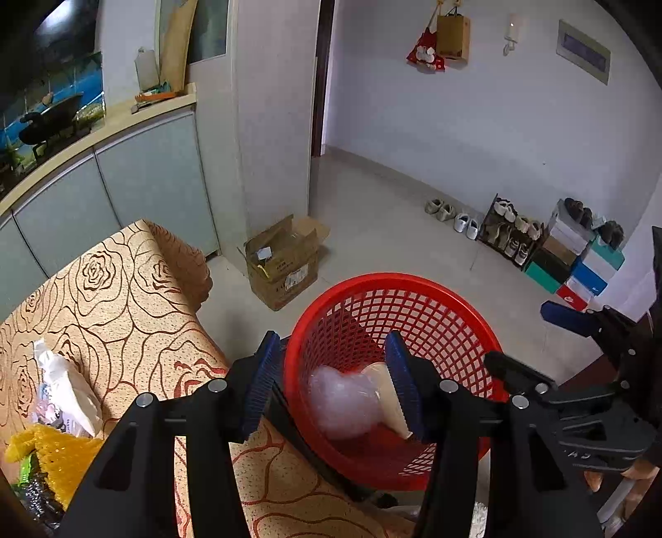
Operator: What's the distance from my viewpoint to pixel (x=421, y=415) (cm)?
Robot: 6.9cm, roughly.
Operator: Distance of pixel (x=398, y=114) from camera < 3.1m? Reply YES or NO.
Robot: YES.
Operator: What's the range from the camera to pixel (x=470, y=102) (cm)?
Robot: Roughly 116.4cm.
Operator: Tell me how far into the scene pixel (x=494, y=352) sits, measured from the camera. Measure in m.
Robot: Approximately 0.129m.
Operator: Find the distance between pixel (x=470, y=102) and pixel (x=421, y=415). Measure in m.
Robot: Around 1.804m.
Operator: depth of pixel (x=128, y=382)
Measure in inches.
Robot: Roughly 5.8in.
